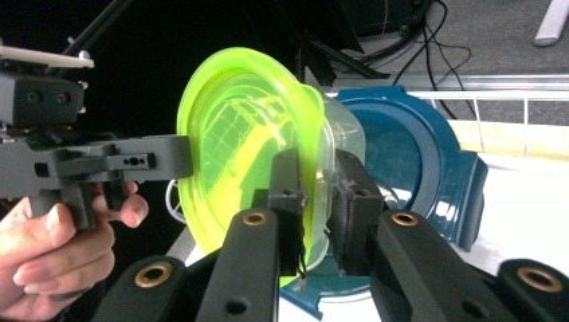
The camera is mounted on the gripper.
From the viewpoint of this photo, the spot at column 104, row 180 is 162 mm away.
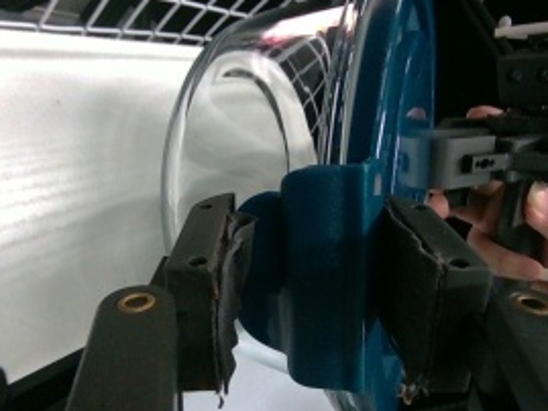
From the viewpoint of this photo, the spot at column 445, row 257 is 77 mm away.
